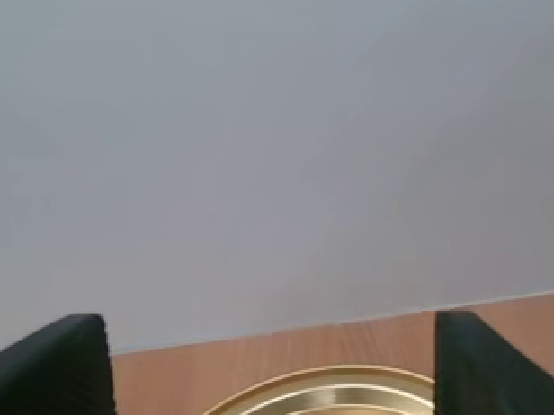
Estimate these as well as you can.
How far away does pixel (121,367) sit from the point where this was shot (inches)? Pixel (121,367) is at a depth of 19.7 inches.
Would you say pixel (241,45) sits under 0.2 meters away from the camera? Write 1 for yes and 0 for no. 0
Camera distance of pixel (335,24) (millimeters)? Measured from the camera, pixel (335,24) is 386 millimeters away.
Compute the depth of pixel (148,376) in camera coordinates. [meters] Measured from the camera, pixel (148,376) is 0.487 meters away.
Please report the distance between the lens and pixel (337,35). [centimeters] The z-distance from the camera to pixel (337,35) is 38.9 centimeters.
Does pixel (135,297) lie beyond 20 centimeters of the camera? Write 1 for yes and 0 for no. 1
